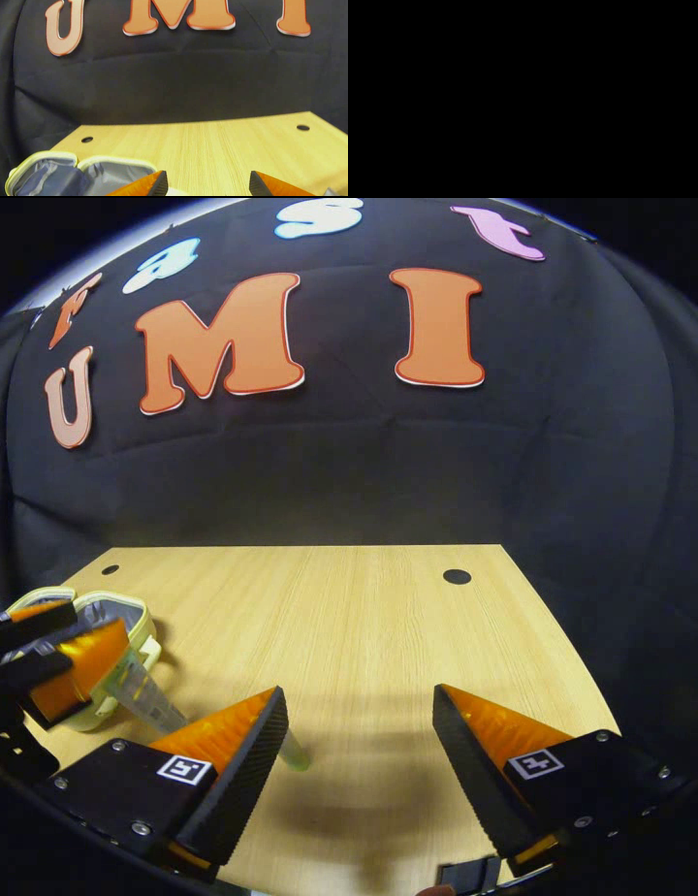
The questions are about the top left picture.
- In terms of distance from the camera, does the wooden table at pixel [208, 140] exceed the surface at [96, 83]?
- no
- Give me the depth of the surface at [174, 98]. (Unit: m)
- approximately 0.640 metres
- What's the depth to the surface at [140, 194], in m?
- approximately 0.100 metres
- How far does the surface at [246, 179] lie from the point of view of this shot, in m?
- approximately 0.323 metres
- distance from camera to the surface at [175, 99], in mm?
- approximately 640 millimetres
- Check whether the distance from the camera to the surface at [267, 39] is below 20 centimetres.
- no
